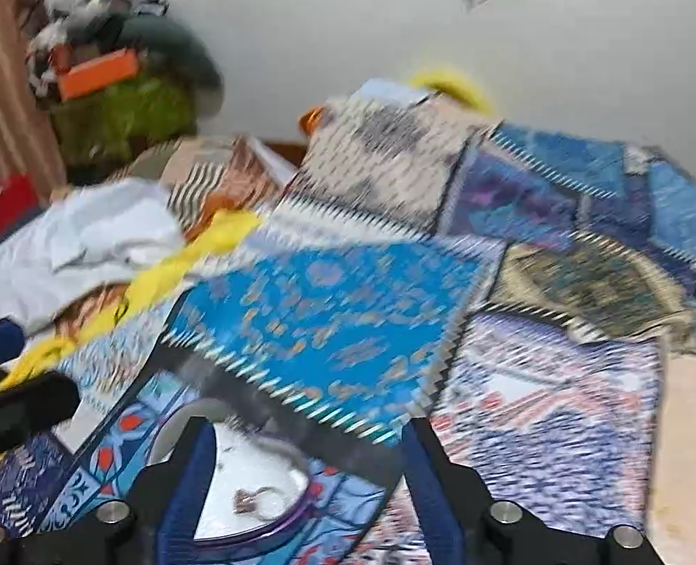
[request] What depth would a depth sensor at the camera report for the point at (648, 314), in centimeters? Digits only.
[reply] 37.8
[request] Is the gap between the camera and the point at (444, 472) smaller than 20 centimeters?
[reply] yep
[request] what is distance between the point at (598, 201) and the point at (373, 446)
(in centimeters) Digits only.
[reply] 56.3
